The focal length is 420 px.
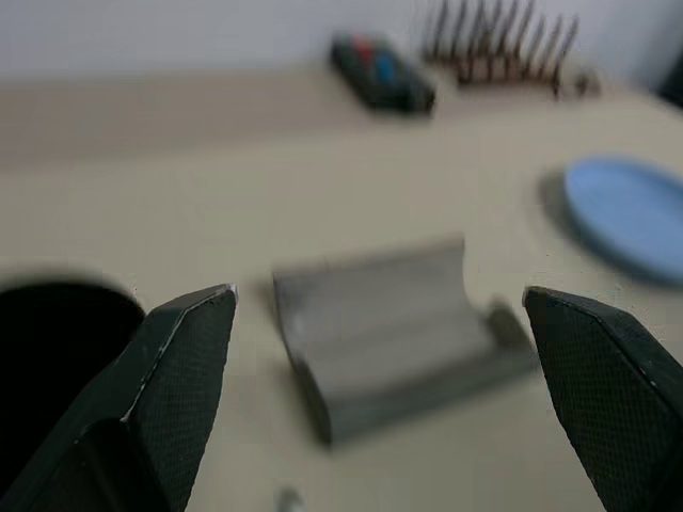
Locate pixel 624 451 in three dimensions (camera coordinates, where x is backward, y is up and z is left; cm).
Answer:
(-6.7, -3.1, -4.5)

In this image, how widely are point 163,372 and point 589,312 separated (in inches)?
2.97

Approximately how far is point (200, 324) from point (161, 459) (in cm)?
2.5

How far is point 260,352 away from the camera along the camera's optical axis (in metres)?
0.27

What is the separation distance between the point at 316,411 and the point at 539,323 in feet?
0.55

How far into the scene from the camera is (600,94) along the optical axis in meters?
0.69

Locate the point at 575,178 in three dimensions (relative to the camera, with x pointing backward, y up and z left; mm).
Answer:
(-448, 89, -251)

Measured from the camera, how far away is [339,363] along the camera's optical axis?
267 millimetres

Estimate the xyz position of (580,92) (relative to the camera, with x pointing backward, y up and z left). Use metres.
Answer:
(-0.677, 0.275, -0.388)

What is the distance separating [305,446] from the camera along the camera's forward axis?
0.23 m

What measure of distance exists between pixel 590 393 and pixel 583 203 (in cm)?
42.1

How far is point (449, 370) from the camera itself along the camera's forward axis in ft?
0.85

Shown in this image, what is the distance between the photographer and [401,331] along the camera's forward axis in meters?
0.29

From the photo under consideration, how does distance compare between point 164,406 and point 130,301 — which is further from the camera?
point 130,301

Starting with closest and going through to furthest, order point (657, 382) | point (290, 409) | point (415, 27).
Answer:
point (657, 382), point (290, 409), point (415, 27)

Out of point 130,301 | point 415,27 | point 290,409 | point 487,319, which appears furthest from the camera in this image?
point 415,27

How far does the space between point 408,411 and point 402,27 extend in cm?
60.6

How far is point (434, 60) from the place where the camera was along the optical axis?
26.69 inches

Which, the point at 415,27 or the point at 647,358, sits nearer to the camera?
the point at 647,358

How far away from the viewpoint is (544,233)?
40.0cm

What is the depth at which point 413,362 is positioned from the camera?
27.7 cm

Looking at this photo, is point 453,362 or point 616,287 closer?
point 453,362

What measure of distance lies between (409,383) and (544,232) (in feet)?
0.76
